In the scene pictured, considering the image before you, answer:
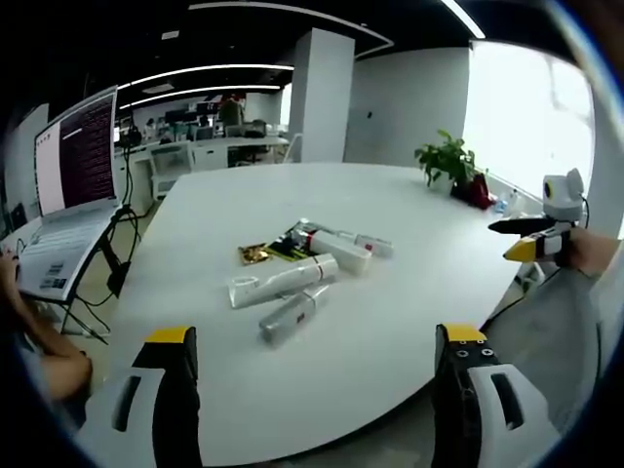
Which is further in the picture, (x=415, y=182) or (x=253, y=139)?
(x=253, y=139)

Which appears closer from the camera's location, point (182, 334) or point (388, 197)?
point (182, 334)

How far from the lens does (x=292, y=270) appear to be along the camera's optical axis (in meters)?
0.340

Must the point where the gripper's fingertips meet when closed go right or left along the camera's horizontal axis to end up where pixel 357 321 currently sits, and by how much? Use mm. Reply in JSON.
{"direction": "right", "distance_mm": 65}

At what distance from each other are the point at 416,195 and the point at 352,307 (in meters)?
0.759

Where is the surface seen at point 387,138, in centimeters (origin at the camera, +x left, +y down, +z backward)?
(-114.6, -151.4, -292.7)

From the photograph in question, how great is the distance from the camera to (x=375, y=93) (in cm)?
284.2

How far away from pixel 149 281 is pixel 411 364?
469mm

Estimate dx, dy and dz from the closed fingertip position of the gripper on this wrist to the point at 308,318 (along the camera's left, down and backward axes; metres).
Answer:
(0.008, 0.075, -0.162)

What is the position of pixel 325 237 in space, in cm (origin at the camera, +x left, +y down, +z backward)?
(-1.8, 0.8, -41.6)

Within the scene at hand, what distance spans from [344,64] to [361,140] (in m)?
1.464

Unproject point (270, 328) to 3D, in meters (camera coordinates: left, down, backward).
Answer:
(0.058, 0.121, -0.242)

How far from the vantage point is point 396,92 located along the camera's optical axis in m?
2.491

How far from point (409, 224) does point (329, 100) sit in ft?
8.983

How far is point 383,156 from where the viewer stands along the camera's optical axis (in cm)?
308.4

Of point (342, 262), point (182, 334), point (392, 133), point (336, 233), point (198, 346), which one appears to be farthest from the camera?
point (392, 133)

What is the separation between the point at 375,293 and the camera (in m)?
0.340

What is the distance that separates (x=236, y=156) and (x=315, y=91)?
1640 millimetres

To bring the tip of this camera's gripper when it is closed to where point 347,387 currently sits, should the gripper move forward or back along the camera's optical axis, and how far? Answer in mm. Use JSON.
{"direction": "forward", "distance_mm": 71}

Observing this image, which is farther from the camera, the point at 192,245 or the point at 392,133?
the point at 392,133

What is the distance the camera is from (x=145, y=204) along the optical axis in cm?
199.5

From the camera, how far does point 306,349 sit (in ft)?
0.793

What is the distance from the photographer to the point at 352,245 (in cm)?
40.3

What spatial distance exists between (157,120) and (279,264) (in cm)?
600.7

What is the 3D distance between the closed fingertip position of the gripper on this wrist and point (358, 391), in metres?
0.162

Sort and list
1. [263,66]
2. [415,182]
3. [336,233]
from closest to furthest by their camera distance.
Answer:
[336,233]
[415,182]
[263,66]

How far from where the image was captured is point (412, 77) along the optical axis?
215.0 cm
